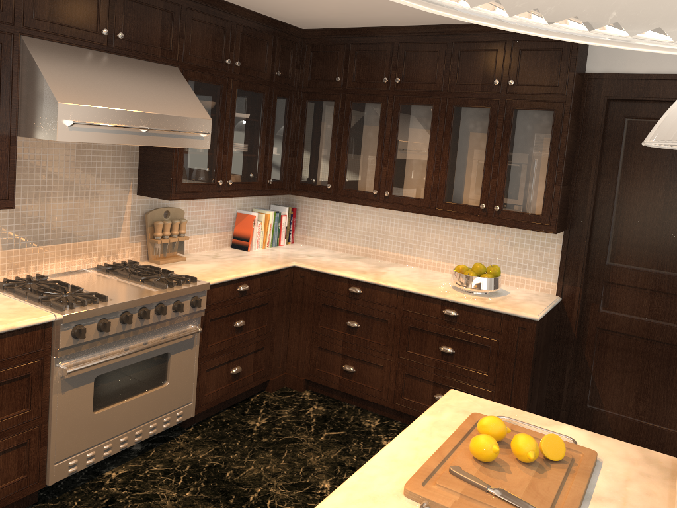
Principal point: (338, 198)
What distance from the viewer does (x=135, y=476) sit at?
2.97m

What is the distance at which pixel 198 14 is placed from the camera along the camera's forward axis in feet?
11.5

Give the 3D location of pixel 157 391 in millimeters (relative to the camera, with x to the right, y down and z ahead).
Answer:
(-981, 1043, 3155)

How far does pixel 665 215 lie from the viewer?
354 cm

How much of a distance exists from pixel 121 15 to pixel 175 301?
60.5 inches

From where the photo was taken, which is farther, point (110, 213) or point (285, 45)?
point (285, 45)

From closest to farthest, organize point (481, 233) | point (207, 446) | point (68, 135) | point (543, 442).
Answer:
point (543, 442) < point (68, 135) < point (207, 446) < point (481, 233)

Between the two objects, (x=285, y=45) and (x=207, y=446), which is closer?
(x=207, y=446)

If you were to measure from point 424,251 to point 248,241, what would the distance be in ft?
4.28

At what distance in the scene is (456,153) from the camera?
3805 millimetres

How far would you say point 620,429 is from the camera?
12.1ft

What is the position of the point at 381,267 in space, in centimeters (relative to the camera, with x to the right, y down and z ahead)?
(31, 49, 419)

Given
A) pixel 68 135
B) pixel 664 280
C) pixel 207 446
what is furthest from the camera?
pixel 664 280

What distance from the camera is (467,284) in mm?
3578

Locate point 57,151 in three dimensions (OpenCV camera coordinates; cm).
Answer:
(-152, -26, 316)

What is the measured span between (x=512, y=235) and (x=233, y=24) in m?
2.30

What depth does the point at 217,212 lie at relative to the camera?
4.28 m

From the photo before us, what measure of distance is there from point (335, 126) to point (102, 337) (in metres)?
2.21

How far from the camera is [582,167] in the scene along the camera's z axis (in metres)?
3.68

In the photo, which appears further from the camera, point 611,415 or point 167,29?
point 611,415

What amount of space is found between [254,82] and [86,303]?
192cm

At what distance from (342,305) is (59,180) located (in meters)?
1.91

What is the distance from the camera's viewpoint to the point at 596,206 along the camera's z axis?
3722 mm
